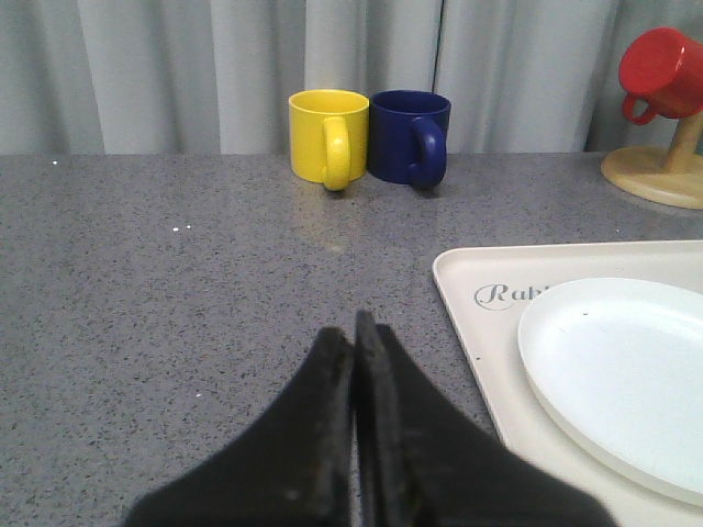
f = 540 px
<question>depth from camera for the spot at pixel x=148, y=124</question>
<answer>64.1 cm</answer>
<question>depth from camera for the spot at pixel x=191, y=458</question>
<answer>28.9 cm</answer>
<question>depth from camera for the spot at pixel x=505, y=156</question>
<answer>67.9 cm</answer>
<question>depth from camera for the spot at pixel x=642, y=313</question>
<answer>39.8 cm</answer>
<question>depth from camera for the spot at pixel x=381, y=250</question>
<answer>47.5 cm</answer>
